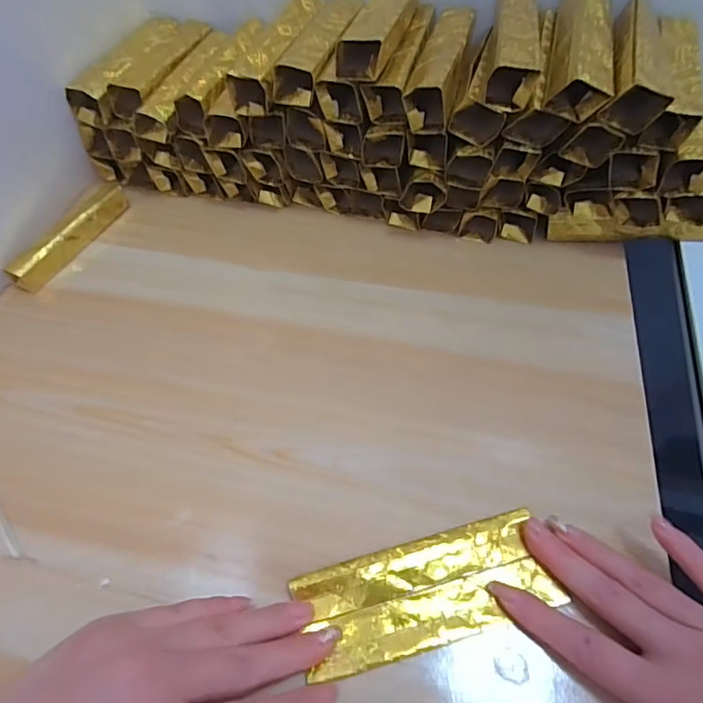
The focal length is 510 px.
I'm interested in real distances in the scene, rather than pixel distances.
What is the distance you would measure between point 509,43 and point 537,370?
0.210m

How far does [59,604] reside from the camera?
0.260 m

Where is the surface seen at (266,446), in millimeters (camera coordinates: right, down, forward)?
(-50, 56, 308)

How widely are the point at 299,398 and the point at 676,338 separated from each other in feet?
0.882

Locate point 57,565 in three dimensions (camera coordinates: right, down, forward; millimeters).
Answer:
(-153, 111, 273)

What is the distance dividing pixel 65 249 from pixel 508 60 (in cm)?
34.8

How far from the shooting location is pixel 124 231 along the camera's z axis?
43.3cm

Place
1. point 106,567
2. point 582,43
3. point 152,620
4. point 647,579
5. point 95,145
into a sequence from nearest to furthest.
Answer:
1. point 152,620
2. point 647,579
3. point 106,567
4. point 582,43
5. point 95,145

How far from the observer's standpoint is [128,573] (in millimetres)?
272

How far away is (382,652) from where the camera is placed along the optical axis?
0.249m

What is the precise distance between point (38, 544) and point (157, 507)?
2.43 inches

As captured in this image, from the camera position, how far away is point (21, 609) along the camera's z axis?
259mm

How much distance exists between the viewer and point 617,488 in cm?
29.2

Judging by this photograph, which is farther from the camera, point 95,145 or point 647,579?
point 95,145

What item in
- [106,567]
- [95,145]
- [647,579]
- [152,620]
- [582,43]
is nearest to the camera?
[152,620]

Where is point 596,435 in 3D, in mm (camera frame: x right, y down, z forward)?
(148, 50, 311)

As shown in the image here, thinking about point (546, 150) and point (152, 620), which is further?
point (546, 150)

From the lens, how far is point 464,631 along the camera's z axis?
25.4 centimetres

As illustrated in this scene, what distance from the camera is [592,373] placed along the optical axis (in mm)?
333

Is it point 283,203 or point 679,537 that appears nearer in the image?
point 679,537

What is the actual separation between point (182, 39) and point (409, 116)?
0.237 meters

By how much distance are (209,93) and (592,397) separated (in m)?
0.350

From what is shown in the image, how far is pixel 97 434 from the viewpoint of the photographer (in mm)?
313
